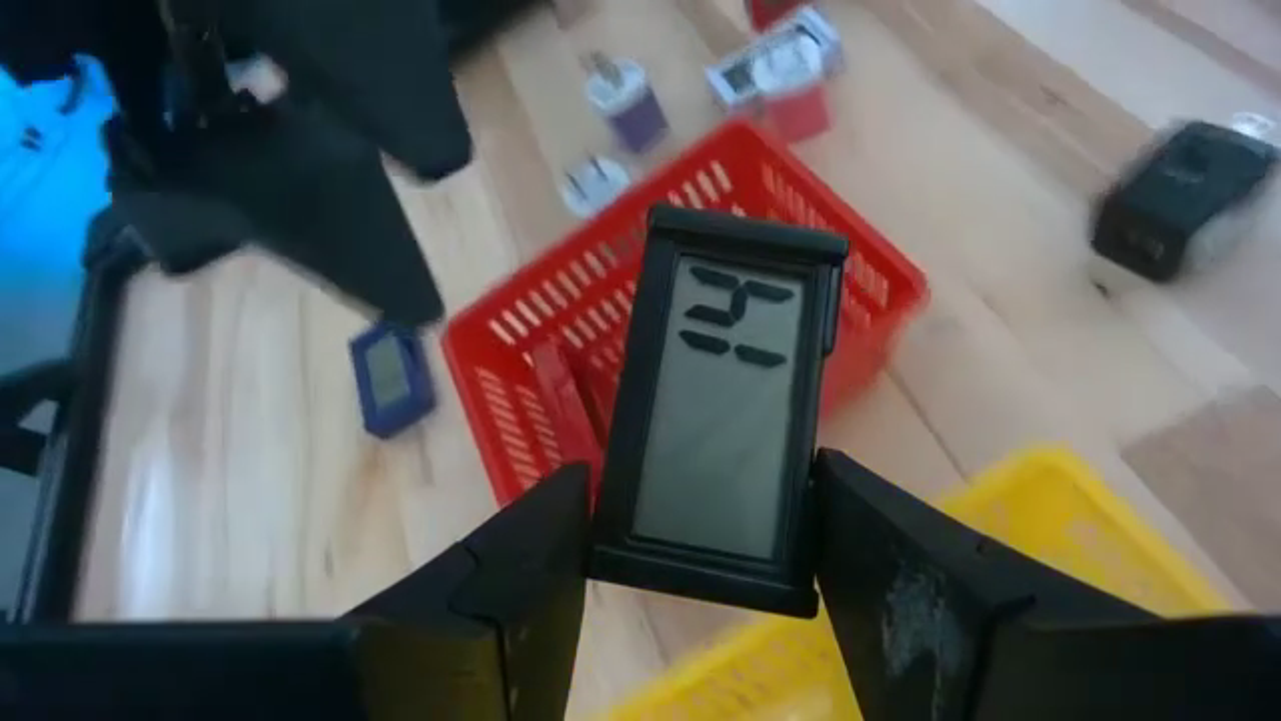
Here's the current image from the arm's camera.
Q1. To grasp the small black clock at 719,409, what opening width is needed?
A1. about 3.2 centimeters

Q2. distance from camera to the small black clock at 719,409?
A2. about 10.4 centimeters

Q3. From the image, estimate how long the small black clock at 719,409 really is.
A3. about 6.1 centimeters

